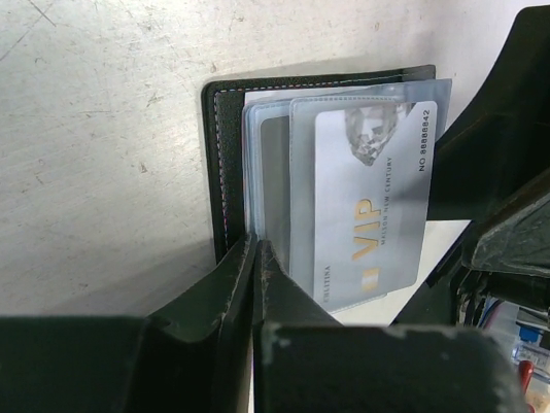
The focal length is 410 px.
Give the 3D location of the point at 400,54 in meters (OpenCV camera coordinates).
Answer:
(0.068, -0.082, 0.218)

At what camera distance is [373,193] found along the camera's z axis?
0.530ft

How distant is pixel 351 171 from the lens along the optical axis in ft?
0.505

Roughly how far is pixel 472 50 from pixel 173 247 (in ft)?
0.912

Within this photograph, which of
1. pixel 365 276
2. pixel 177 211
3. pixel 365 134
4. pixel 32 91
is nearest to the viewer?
pixel 32 91

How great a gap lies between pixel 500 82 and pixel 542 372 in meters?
0.741

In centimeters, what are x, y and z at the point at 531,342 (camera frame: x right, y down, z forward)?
(48.8, 25.8, 77.0)

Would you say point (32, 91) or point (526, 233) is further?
point (526, 233)

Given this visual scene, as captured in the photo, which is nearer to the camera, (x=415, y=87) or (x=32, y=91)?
(x=32, y=91)

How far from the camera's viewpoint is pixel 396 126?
0.507 feet

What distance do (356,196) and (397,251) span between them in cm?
3.8

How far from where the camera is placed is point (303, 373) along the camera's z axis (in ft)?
0.103

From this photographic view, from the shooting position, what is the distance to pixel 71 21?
94 mm

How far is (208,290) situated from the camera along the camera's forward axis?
93 millimetres

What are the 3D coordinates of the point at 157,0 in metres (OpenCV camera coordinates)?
(-0.032, -0.057, 0.109)

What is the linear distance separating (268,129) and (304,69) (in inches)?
1.48

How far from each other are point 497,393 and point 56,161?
0.101 meters

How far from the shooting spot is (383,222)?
170mm

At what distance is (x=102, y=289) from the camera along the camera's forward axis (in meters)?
0.114

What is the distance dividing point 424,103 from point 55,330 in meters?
0.156

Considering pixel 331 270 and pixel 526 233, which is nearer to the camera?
pixel 526 233

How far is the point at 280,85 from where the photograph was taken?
0.146 metres

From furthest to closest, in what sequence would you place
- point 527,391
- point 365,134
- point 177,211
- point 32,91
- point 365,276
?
point 527,391 → point 365,276 → point 365,134 → point 177,211 → point 32,91
